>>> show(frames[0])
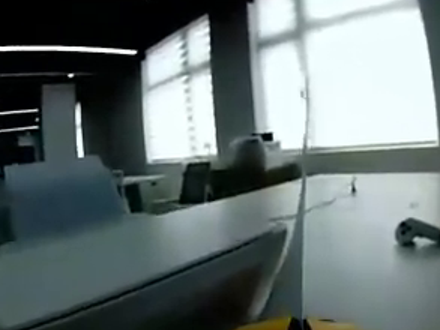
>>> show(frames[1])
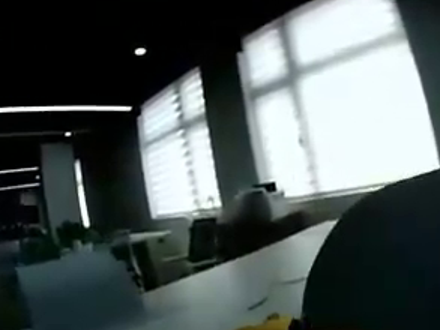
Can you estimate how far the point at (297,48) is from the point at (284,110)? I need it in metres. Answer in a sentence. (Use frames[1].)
The point at (284,110) and the point at (297,48) sit about 0.62 m from each other.
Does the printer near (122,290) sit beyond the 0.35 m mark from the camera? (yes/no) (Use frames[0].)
no
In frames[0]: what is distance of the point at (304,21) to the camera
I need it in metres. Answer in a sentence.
The point at (304,21) lies at roughly 2.75 m from the camera.
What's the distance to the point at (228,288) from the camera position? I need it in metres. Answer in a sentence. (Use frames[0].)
Measured from the camera, the point at (228,288) is 0.34 m away.
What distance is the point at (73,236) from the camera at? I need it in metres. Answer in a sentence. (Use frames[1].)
The depth of the point at (73,236) is 3.62 m.
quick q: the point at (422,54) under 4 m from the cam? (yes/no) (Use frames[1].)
yes
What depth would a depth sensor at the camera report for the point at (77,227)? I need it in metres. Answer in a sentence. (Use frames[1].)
In camera coordinates, the point at (77,227) has a depth of 3.68 m.
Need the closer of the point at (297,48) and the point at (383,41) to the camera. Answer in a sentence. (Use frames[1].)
Weighing the point at (297,48) against the point at (383,41) for camera distance, the nearer is the point at (383,41).
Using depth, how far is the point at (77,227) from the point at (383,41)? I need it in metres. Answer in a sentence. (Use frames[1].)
The segment joining the point at (77,227) and the point at (383,41) has a length of 3.88 m.
